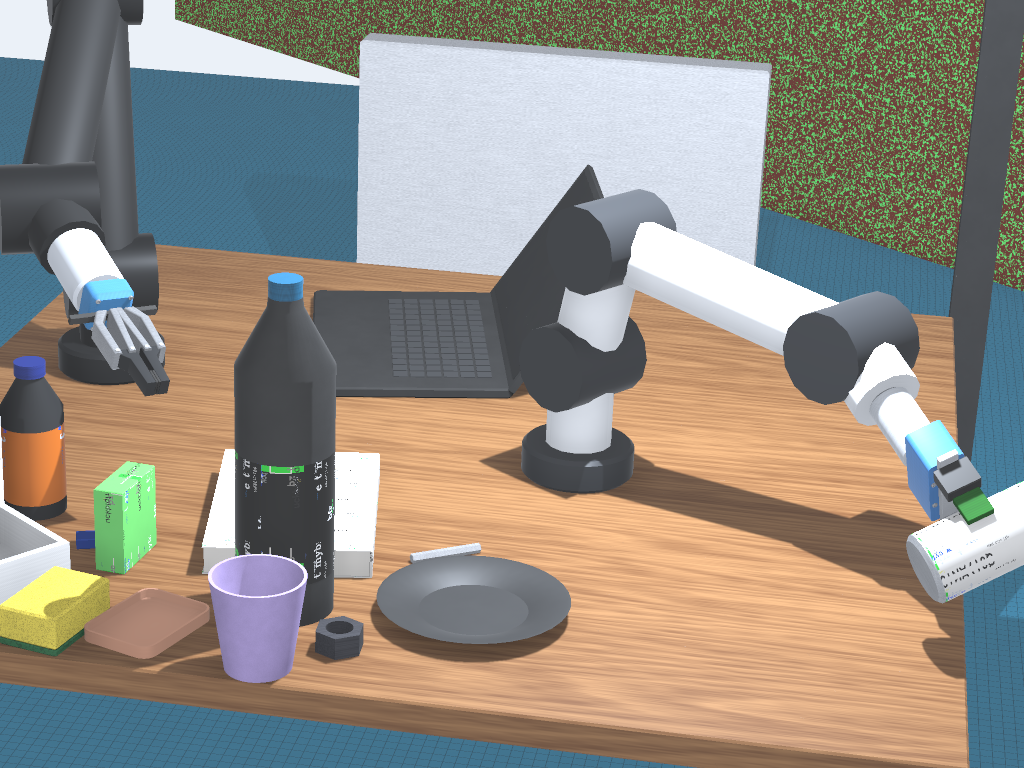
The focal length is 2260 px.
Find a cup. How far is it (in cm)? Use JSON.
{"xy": [257, 614], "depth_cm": 186.6}
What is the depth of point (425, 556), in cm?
212.6
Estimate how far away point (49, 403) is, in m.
2.15
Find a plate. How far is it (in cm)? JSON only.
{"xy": [473, 599], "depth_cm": 205.2}
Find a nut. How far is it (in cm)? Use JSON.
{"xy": [339, 637], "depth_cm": 193.8}
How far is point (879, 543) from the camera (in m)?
2.21
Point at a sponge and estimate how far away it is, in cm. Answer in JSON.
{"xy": [53, 610], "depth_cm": 192.9}
